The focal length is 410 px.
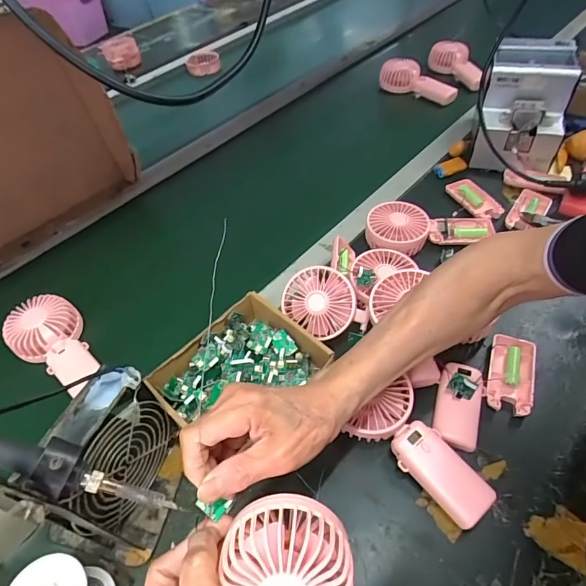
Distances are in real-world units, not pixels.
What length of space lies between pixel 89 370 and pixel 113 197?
333 millimetres

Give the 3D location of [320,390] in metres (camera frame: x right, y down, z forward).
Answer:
(0.021, 0.077, 0.326)

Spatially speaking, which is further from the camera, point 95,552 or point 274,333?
point 274,333

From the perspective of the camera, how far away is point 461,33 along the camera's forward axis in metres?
1.215

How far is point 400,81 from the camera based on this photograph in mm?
882

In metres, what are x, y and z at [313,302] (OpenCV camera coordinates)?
(0.024, 0.011, 0.483)

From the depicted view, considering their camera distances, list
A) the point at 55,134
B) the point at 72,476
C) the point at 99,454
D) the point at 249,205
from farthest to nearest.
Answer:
the point at 249,205
the point at 55,134
the point at 99,454
the point at 72,476

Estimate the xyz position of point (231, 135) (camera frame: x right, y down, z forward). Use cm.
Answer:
(-12.7, -32.6, 84.7)

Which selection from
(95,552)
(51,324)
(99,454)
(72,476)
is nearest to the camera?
(72,476)

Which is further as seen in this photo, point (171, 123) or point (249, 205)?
point (171, 123)

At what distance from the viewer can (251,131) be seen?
0.870 meters

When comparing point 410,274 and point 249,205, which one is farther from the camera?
point 249,205

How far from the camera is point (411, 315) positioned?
357mm

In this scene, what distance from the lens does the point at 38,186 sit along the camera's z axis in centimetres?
69.2

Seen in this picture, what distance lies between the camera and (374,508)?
1.289ft

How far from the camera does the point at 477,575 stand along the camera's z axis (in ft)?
1.150

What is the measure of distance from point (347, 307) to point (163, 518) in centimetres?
28.6

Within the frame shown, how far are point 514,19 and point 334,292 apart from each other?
21.56 inches

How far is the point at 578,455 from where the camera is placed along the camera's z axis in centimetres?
40.5

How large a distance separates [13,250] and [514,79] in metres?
0.818

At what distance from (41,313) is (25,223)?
0.852ft

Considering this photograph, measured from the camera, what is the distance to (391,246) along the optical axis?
1.846ft

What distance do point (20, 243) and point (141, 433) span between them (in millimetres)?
452
